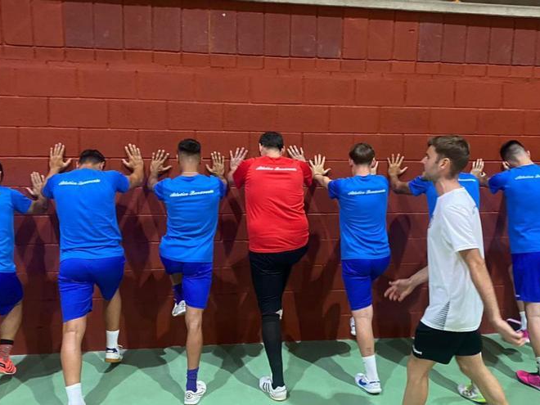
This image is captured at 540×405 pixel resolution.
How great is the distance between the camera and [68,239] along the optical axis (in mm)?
3888

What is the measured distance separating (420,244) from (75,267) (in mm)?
3203

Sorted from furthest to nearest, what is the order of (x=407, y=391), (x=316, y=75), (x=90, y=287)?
(x=316, y=75)
(x=90, y=287)
(x=407, y=391)

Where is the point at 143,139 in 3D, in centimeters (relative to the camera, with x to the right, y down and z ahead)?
(-115, -58, 449)

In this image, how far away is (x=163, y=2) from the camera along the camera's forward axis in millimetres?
4417

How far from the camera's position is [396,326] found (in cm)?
491

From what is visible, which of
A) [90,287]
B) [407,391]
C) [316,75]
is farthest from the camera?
[316,75]

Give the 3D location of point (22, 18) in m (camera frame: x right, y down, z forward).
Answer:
(-2.16, -1.61, 4.34)

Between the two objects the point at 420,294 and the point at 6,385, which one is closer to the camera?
the point at 6,385

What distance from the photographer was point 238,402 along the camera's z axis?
379 cm

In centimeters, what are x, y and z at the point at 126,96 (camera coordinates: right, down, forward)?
(-129, -96, 444)

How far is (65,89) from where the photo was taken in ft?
14.4

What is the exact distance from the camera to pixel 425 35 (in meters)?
4.67

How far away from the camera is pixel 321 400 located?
150 inches

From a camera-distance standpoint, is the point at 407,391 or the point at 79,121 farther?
the point at 79,121

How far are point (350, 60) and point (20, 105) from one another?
9.94ft

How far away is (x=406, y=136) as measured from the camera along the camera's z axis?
185 inches

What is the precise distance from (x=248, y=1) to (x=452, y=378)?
3.82 meters

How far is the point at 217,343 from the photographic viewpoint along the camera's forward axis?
15.7 ft

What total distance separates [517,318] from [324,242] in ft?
7.41

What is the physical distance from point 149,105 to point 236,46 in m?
0.97

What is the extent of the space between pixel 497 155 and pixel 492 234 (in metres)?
0.81
